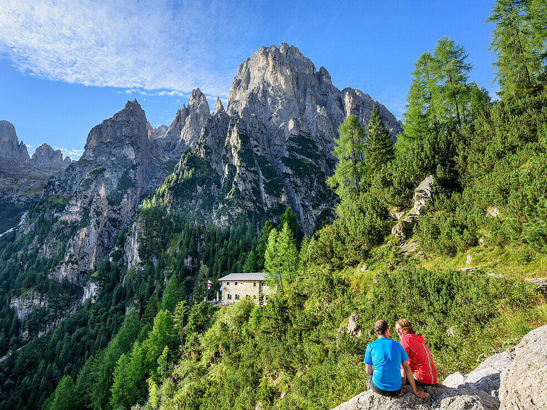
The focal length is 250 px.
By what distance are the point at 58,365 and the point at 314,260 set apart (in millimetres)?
100264

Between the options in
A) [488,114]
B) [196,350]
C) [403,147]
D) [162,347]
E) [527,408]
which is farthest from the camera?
[162,347]

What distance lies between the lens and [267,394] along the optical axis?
1737cm

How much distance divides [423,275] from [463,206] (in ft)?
19.7

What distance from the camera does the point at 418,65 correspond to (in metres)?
27.3

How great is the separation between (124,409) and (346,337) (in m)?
46.3

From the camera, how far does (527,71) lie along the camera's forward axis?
2298cm

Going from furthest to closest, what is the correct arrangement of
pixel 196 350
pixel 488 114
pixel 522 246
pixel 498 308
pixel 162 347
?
1. pixel 162 347
2. pixel 196 350
3. pixel 488 114
4. pixel 522 246
5. pixel 498 308

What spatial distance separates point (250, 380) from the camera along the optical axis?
2027cm

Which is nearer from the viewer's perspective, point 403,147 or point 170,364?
point 403,147

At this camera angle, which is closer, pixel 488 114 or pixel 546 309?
pixel 546 309

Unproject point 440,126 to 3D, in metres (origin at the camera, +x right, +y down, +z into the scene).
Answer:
(18.79, -8.83, 27.22)

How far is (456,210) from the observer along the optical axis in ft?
51.4

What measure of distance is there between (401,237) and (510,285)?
8.69 metres

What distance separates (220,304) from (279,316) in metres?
32.8

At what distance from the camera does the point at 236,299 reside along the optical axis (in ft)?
166

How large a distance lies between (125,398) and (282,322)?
39.8 metres

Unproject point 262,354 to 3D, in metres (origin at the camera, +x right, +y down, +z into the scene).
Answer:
(-0.91, 12.64, 20.81)

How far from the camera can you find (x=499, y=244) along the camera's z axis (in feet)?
40.2

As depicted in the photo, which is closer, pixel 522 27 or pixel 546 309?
pixel 546 309

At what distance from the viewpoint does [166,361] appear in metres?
41.8

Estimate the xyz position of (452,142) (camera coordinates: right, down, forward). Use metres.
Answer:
(15.53, -5.40, 20.92)

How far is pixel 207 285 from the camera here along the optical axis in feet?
245
